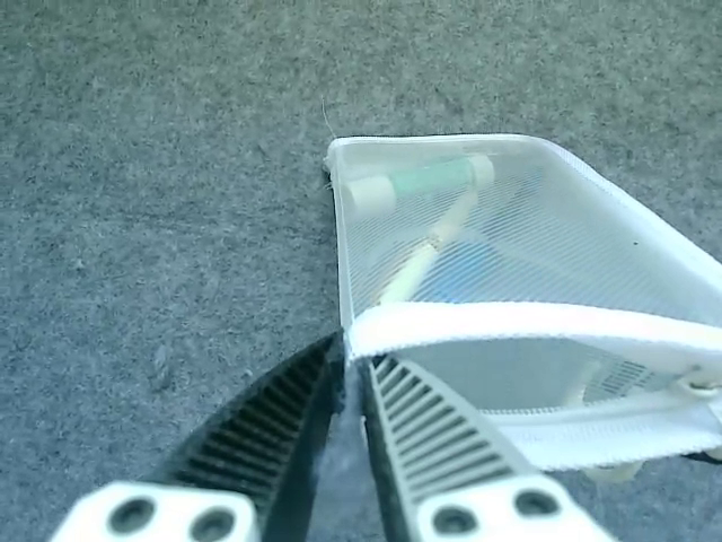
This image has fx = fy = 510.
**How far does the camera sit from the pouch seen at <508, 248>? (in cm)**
26.9 cm

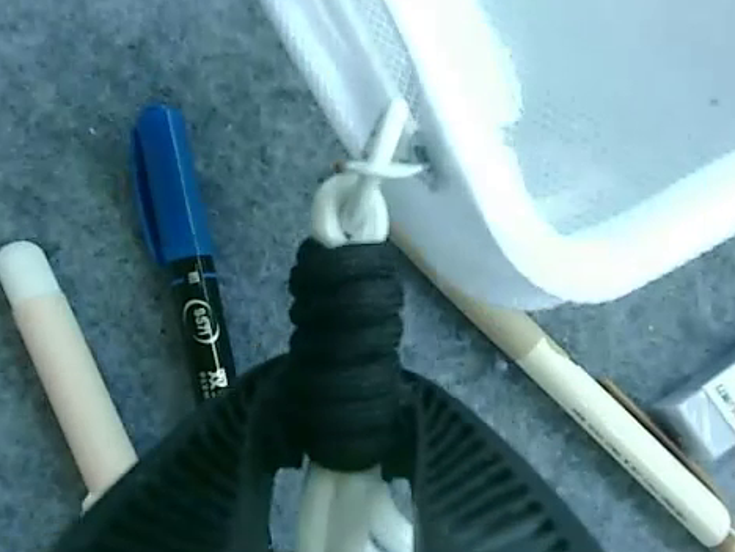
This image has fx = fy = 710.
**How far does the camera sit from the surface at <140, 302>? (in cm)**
17.7 cm

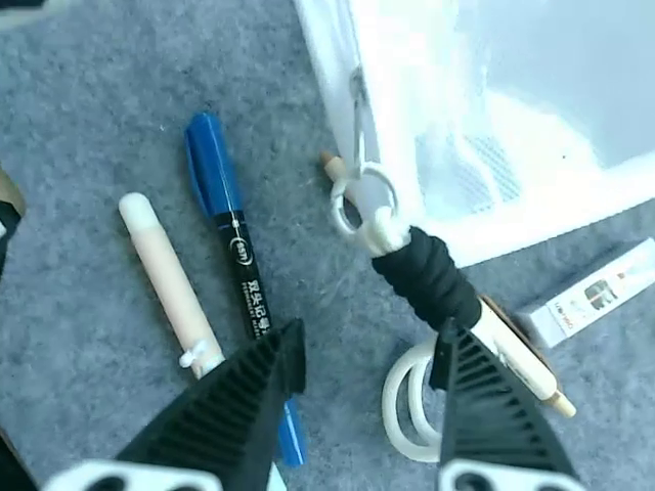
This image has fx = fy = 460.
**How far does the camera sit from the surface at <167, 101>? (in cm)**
18.4 cm

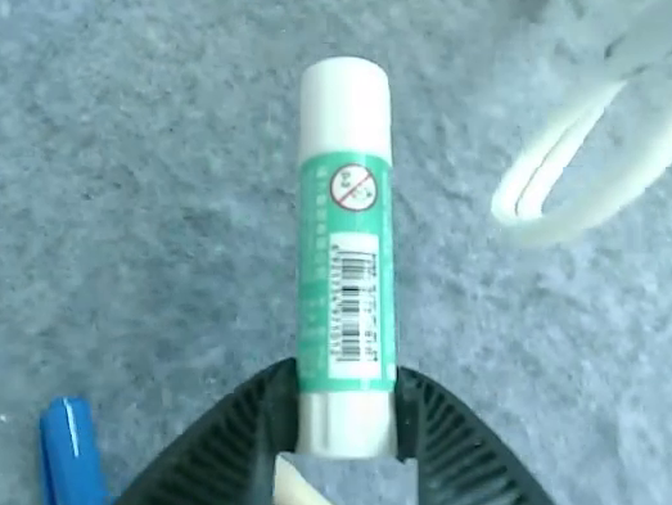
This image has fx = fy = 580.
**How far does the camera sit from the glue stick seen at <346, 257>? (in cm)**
12.0 cm

